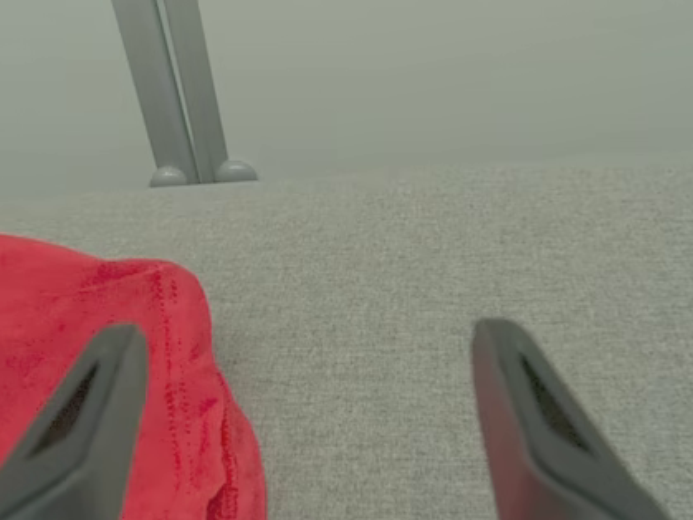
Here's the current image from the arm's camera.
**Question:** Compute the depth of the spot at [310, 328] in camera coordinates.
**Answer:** 12.0 inches.

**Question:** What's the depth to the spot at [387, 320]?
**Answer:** 12.1 inches.

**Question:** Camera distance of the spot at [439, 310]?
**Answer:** 12.1 inches.

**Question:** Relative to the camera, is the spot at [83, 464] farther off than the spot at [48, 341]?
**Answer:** Nope.

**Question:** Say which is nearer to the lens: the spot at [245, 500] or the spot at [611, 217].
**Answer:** The spot at [245, 500].

